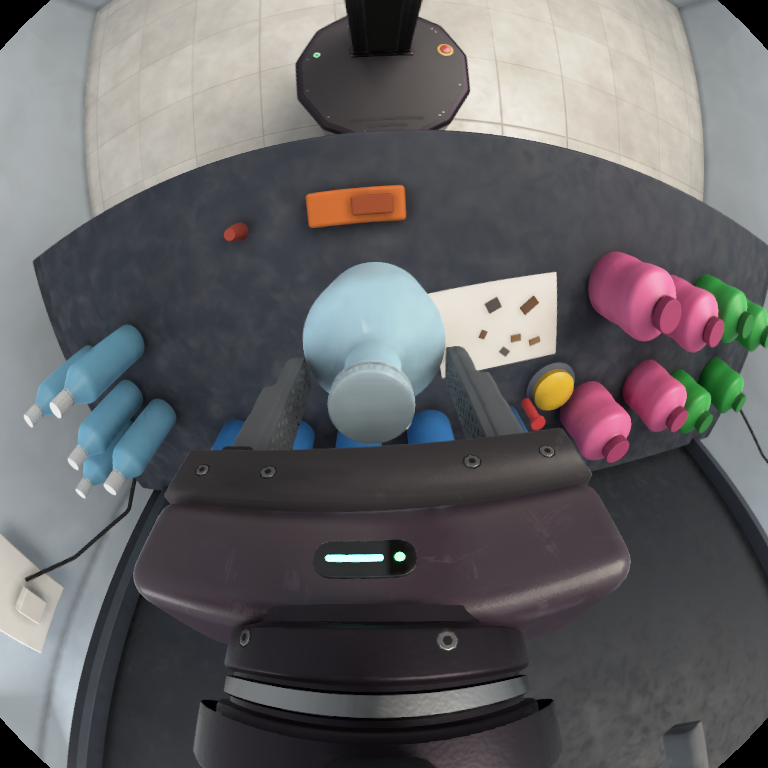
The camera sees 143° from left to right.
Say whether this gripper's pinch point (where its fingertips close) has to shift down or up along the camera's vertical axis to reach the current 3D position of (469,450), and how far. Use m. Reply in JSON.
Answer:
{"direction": "down", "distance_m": 0.025}

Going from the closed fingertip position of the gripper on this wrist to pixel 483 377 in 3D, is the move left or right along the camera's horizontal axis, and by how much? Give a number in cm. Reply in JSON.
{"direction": "right", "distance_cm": 4.7}

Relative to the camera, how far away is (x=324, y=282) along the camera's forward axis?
39.2cm

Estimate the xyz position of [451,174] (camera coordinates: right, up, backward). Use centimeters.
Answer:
(8.4, 26.1, -31.4)

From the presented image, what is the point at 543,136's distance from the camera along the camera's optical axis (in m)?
0.81

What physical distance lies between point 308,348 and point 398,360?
5.0 cm

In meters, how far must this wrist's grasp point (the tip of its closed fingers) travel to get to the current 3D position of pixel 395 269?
0.06

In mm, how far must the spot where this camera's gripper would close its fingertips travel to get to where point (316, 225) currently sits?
263

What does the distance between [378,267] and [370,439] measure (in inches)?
3.95

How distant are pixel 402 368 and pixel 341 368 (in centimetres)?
2.8

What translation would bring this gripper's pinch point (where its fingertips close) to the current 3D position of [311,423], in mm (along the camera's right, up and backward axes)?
(-123, -78, -361)

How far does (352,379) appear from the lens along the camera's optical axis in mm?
97

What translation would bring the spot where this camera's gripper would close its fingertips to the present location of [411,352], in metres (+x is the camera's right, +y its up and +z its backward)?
(0.017, 0.006, 0.025)

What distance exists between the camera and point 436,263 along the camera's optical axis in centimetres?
38.0

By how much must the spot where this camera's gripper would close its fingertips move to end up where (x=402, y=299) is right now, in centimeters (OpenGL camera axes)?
(1.3, 3.0, 2.7)

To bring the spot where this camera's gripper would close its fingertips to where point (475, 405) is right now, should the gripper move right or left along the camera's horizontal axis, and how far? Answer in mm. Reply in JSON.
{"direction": "right", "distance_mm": 38}

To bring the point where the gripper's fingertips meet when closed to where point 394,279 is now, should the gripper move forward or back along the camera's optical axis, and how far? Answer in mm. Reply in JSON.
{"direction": "back", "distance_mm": 24}

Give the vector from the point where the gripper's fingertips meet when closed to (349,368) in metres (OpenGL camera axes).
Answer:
(-0.008, -0.003, 0.061)

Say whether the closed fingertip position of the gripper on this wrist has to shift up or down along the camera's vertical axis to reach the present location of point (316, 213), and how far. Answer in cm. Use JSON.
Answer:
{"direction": "up", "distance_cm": 19.7}

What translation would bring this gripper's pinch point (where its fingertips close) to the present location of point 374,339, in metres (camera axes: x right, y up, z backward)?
(0.000, 0.010, 0.035)
